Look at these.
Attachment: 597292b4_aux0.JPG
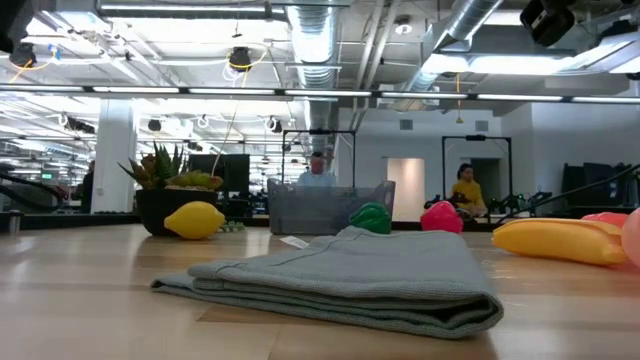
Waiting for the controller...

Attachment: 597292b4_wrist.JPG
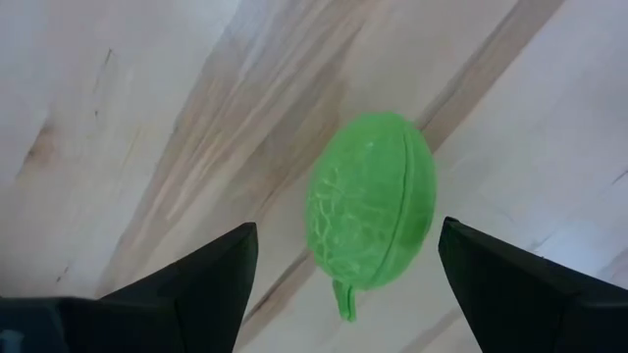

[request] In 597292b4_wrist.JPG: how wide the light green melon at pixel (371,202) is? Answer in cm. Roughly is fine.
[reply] 6 centimetres.
